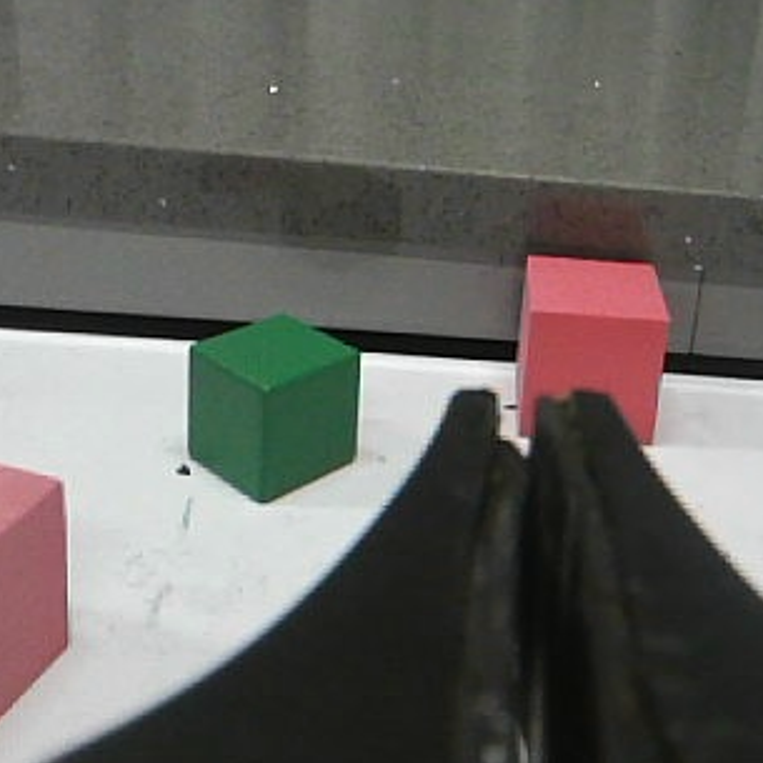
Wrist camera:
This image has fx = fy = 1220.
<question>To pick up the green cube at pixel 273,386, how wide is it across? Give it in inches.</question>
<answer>Maybe 2.5 in.</answer>
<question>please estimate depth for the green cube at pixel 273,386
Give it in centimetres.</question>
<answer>Approximately 44.9 cm.</answer>
